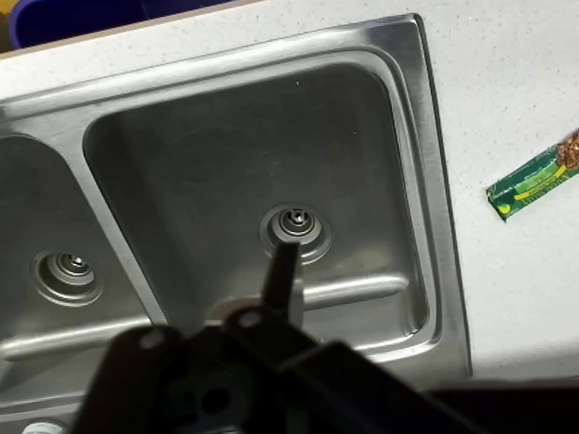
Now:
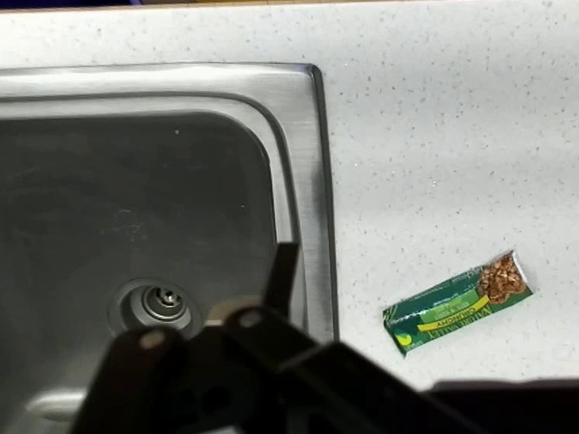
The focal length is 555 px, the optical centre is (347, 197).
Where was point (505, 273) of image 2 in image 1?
[576, 146]
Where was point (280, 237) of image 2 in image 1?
[402, 148]
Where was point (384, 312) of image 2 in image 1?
[487, 190]
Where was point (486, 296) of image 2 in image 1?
[564, 166]
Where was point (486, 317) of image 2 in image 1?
[565, 181]
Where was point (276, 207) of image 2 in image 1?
[396, 125]
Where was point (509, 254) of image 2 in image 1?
[577, 131]
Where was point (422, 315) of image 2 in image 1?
[517, 187]
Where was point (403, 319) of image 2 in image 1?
[502, 193]
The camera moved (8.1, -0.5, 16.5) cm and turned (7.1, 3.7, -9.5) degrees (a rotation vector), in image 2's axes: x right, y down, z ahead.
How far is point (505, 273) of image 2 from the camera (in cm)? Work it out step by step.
Match in image 1: (576, 146)
Lens distortion: small
Corrected for the turn = (576, 146) rotated by (-7.1, -3.7, 9.5) degrees = (535, 250)
Shift in x = 535 - 505 = 30 px
Pixels from centre = 535 - 347 = 188 px
Depth = (focal length * move right - pixels from centre * move ahead) / shift = (555 * 8.1 - 188 * 16.5) / 30 = (4495.5 - 3102) / 30 = 1393.5 / 30 = 46.5 cm
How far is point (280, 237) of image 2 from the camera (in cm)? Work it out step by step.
Match in image 1: (402, 148)
Lens distortion: small
Corrected for the turn = (402, 148) rotated by (-7.1, -3.7, 9.5) degrees = (368, 223)
Shift in x = 368 - 280 = 88 px
Pixels from centre = 368 - 347 = 21 px
Depth = (focal length * move right - pixels from centre * move ahead) / shift = (555 * 8.1 - 21 * 16.5) / 88 = (4495.5 - 346.5) / 88 = 4149 / 88 = 47.1 cm
